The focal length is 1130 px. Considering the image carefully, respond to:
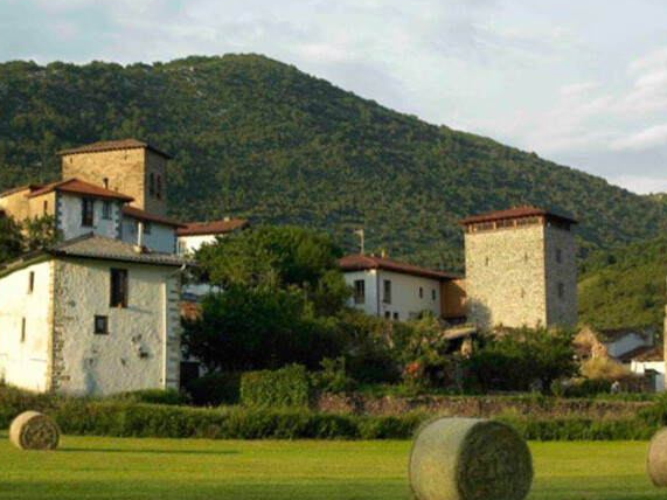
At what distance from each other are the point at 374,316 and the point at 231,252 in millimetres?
12931

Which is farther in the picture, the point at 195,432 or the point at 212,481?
the point at 195,432

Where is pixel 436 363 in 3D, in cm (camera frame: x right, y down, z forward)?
(500, 554, 5541)

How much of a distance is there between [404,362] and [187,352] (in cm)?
1081

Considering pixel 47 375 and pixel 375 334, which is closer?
pixel 47 375

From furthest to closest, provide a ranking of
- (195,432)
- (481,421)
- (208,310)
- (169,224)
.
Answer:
(169,224) → (208,310) → (195,432) → (481,421)

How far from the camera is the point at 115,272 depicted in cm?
4566

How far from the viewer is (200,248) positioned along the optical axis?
70981 mm

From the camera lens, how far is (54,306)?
4360 centimetres

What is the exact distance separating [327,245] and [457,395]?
32.3 metres

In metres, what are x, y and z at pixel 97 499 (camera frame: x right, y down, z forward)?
(-3.48, 3.67, 16.66)

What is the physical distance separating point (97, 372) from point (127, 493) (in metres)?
27.4

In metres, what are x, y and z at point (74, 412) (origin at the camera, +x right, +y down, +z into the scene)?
(-8.45, 5.31, 36.76)

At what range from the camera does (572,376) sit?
61.5 meters

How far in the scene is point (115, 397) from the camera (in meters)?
43.0

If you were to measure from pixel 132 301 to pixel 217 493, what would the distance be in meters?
28.4

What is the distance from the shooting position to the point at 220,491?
1856cm

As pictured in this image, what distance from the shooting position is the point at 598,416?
46.5 metres

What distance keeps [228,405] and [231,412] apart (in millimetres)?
5240

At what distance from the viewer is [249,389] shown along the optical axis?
46.3 metres

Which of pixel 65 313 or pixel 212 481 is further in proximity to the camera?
pixel 65 313

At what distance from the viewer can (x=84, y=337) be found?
145ft

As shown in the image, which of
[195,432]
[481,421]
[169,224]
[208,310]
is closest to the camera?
[481,421]
